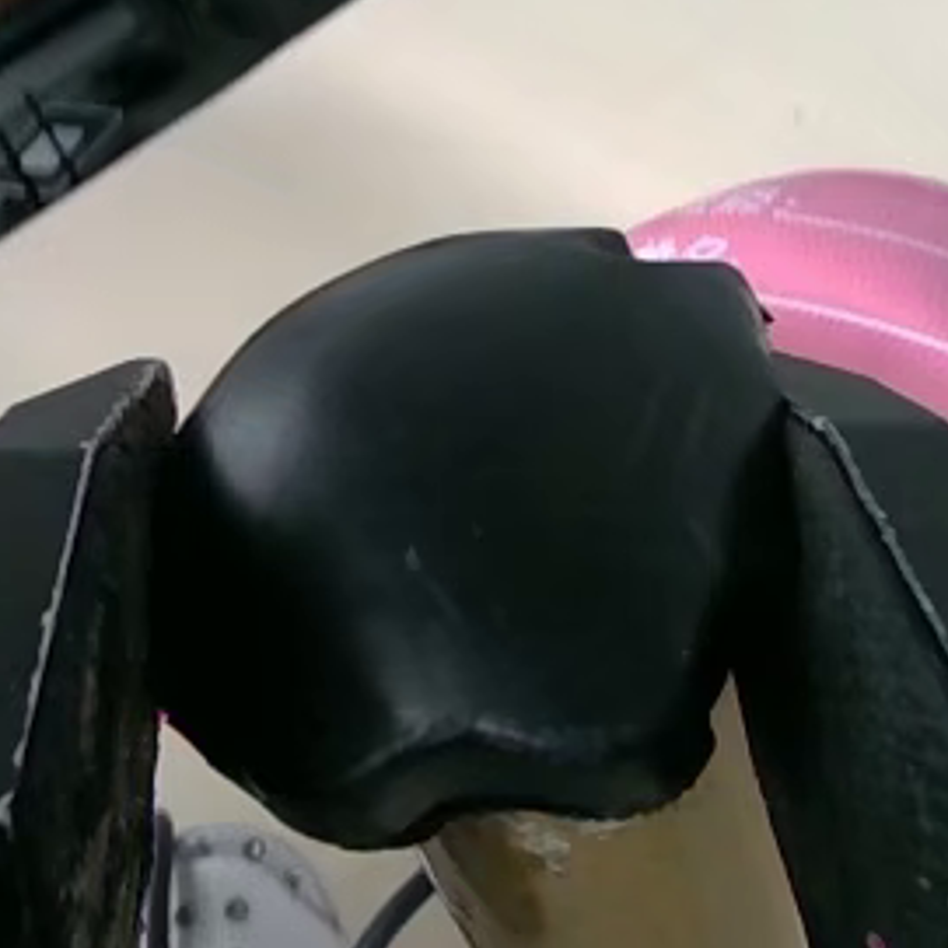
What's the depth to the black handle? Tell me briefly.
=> 7.6 cm, roughly.
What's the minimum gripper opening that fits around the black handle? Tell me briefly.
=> Maybe 3.8 cm.
